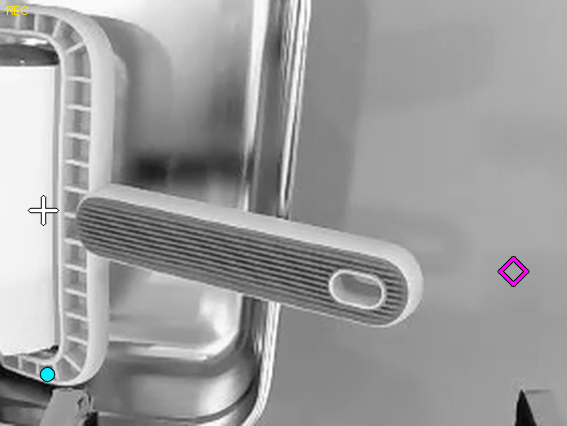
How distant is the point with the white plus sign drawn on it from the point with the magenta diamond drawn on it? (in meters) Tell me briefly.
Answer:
Roughly 0.186 metres.
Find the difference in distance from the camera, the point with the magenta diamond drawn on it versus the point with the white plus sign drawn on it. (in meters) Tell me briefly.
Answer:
About 0.057 metres.
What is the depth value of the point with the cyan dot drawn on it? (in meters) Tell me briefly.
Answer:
Depth: 0.254 metres.
